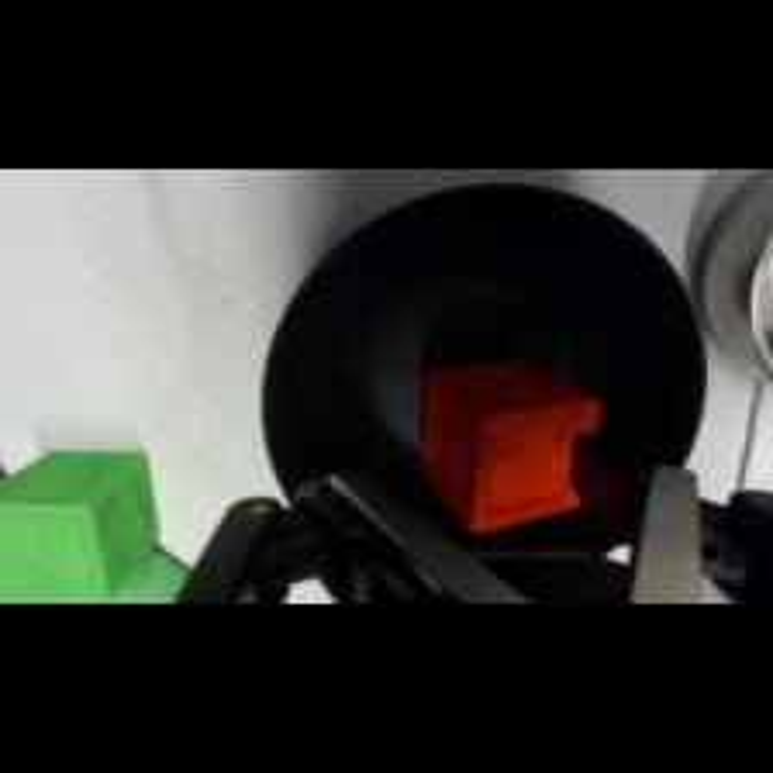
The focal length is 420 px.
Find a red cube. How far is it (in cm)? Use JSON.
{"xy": [498, 439], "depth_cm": 16.1}
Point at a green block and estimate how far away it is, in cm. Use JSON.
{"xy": [74, 526], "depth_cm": 19.4}
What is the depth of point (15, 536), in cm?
19.5
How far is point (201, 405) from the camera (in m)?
0.230
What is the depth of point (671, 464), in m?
0.177
